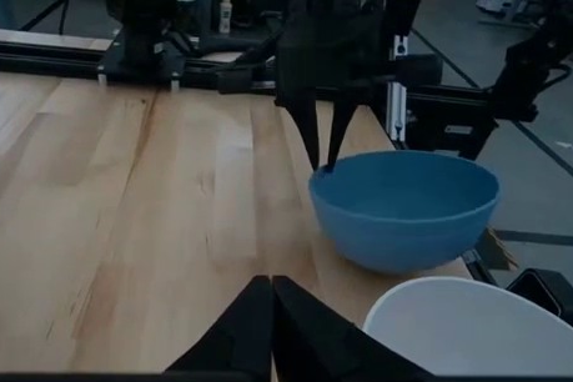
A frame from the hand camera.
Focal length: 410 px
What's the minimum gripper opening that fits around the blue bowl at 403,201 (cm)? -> The estimated width of the blue bowl at 403,201 is 12.9 centimeters.
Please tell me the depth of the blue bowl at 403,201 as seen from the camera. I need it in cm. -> The depth of the blue bowl at 403,201 is 39.6 centimeters.
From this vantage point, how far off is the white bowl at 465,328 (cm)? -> From the viewpoint of this photo, the white bowl at 465,328 is 26.7 centimeters away.
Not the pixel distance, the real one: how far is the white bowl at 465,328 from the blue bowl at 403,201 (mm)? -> The straight-line distance between the white bowl at 465,328 and the blue bowl at 403,201 is 159 millimeters.
